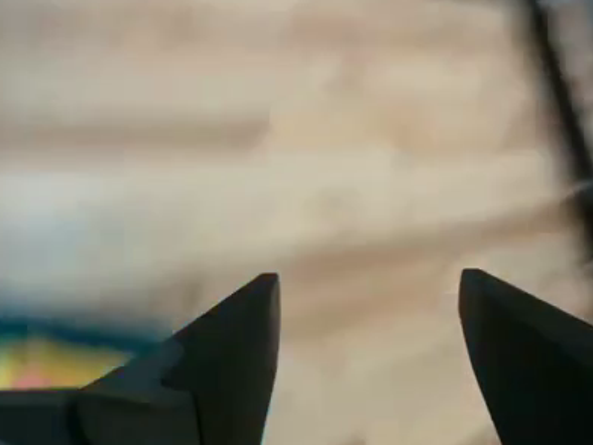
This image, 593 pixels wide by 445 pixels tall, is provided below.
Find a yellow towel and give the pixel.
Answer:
[46, 370]

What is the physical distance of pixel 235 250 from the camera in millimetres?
404

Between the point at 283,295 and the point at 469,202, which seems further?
the point at 469,202

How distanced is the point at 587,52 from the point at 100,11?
0.716 metres

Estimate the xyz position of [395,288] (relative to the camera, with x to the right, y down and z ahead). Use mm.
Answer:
(97, 64, 475)

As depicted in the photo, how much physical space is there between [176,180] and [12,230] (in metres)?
0.117

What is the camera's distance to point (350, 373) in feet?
1.422

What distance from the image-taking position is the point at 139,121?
388 millimetres

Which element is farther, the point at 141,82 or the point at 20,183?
the point at 141,82

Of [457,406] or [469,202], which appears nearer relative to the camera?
[457,406]

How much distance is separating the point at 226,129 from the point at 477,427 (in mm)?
382

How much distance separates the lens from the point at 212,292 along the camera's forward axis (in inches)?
15.29

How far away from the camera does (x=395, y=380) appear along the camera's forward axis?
0.454 metres

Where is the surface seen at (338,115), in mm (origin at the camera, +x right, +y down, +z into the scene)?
(42, -106, 485)

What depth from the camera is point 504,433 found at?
8.4 cm

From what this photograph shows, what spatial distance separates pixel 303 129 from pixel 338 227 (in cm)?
9.8

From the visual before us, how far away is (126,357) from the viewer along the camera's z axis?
34.6 cm

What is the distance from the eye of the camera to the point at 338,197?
465 millimetres
